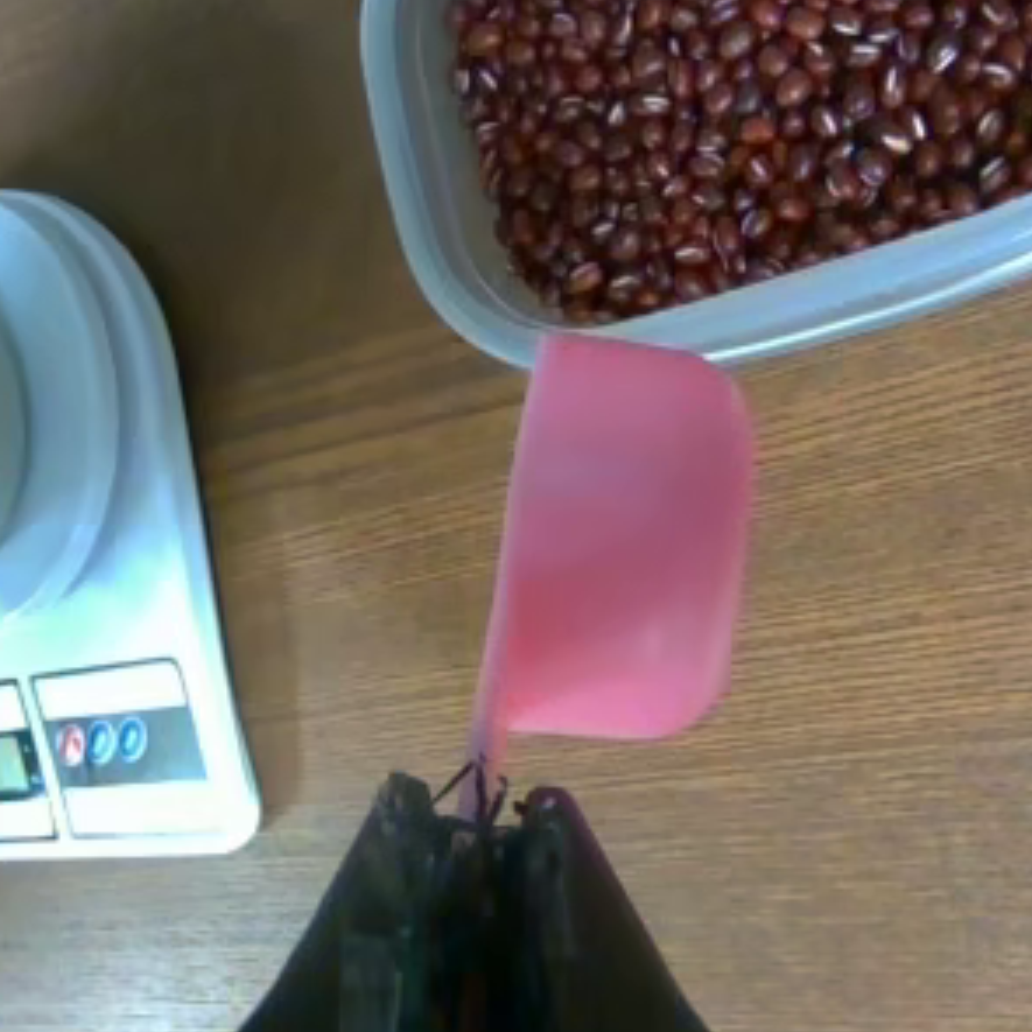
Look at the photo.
Before the grasp: does the scoop near (634, 446) fit within a 2.1 inches grip aperture? yes
wondering how long the scoop near (634, 446) is 1.6 inches
Ranking the white scale near (54, 666) and the scoop near (634, 446) by distance from the camera, which comes out farther? the white scale
